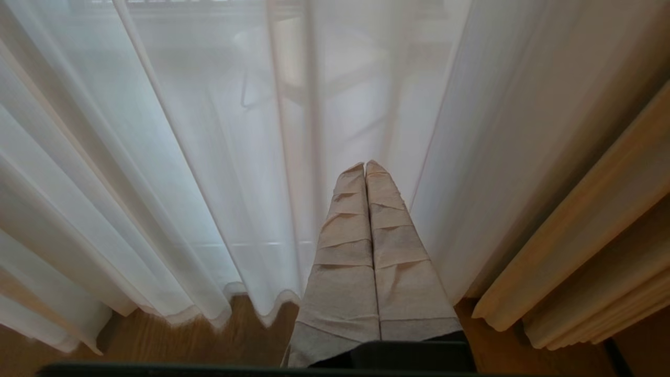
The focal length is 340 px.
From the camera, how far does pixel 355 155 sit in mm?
643

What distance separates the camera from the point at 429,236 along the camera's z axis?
2.678 ft

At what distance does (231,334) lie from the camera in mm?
1080

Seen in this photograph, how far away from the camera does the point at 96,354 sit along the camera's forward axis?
1028mm

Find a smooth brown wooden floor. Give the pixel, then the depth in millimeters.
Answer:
(173, 341), 1060 millimeters

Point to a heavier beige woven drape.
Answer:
(587, 246)

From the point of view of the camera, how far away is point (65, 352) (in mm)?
1026
